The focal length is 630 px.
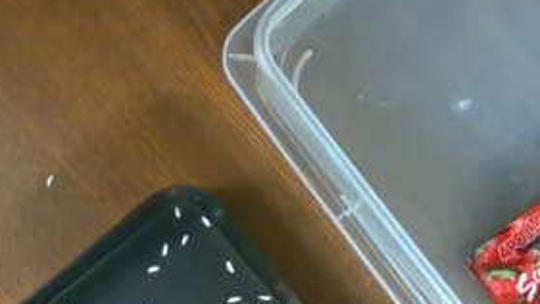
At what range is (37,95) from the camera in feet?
1.076

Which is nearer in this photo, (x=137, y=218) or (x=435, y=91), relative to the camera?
(x=137, y=218)

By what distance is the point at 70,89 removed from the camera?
331mm

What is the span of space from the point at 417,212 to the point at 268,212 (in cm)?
8.3

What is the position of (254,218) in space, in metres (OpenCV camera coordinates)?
(-0.009, 0.036, 0.342)

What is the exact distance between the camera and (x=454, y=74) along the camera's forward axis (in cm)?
35.9

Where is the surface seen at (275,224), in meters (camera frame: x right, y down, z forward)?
(0.002, 0.040, 0.344)

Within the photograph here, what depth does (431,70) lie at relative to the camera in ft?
1.171

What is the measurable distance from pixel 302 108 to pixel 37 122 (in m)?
0.158

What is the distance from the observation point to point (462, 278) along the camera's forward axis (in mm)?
355

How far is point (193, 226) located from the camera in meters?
0.335

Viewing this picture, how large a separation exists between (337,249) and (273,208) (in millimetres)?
41

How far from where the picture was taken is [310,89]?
0.346 meters

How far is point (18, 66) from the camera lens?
1.074 feet

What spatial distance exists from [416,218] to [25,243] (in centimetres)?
21.3

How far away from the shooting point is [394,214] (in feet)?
1.151

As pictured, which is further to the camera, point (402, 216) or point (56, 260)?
point (402, 216)

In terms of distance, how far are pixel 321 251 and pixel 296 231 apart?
0.017m

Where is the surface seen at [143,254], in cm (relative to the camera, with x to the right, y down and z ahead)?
(-6.9, 5.6, 33.0)

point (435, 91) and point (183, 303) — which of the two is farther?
point (435, 91)

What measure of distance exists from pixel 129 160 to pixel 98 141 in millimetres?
20
